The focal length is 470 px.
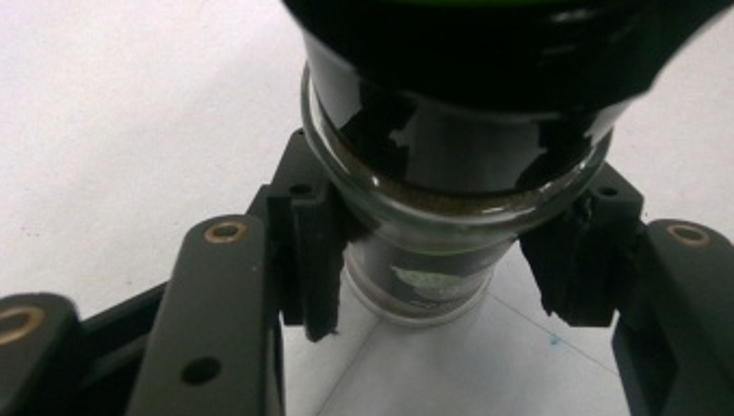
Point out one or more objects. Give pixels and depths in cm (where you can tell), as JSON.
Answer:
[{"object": "dark glass jar", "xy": [451, 213]}, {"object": "white table", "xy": [81, 107], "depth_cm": 15.8}]

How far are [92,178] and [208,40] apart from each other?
0.061 metres

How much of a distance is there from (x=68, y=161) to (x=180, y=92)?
0.040m

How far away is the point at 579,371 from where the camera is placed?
11.9 centimetres

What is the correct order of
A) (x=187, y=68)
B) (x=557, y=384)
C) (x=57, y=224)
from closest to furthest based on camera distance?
(x=557, y=384) < (x=57, y=224) < (x=187, y=68)

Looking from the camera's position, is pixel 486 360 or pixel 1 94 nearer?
pixel 486 360

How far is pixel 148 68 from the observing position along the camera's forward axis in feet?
0.537

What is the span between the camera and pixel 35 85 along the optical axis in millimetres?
162

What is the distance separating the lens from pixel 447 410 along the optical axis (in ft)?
0.384

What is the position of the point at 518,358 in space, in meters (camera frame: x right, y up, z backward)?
(0.040, -0.040, -0.121)

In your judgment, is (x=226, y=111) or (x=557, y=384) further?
(x=226, y=111)

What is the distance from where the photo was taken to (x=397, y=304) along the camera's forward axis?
10.2cm

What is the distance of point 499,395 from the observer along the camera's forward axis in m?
0.118

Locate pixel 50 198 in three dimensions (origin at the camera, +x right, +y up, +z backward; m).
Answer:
(-0.093, 0.003, -0.145)

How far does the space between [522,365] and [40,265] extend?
5.30 inches

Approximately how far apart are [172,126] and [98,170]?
25 mm

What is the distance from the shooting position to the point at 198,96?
0.520 ft

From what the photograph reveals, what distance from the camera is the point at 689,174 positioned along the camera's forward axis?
0.141 meters
